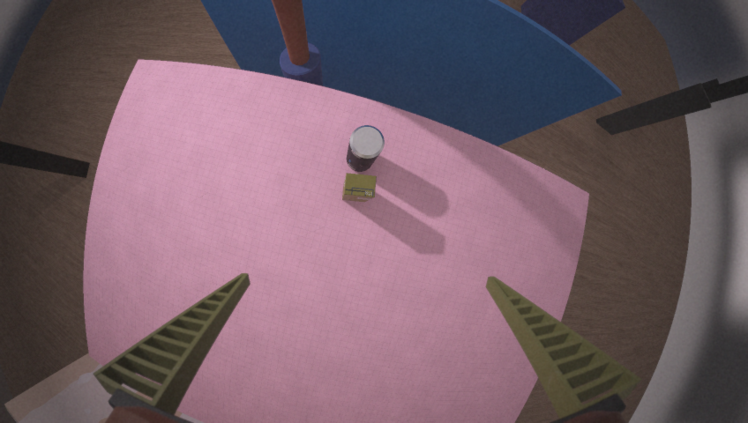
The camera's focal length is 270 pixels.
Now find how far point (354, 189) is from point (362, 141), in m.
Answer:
~0.075 m.
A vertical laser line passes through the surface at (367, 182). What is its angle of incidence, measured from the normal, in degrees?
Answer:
~0 deg.
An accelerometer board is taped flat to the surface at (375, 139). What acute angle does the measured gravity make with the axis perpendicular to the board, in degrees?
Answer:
~0 deg.
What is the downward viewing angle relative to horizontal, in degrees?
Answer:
~82 deg.
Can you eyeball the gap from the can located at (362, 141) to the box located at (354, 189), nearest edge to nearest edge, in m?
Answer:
~0.026 m.
